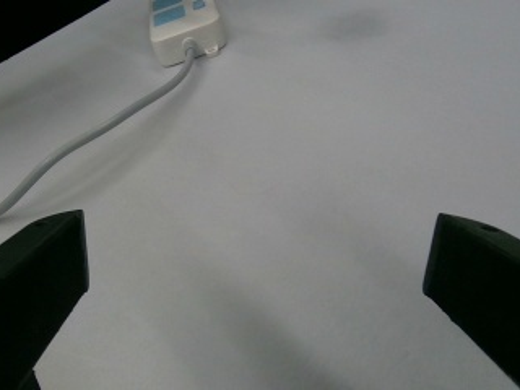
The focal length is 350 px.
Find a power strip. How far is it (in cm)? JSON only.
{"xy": [184, 20], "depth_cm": 33.5}
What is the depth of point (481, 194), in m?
0.171
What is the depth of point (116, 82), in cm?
35.9
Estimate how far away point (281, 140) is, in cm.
23.6
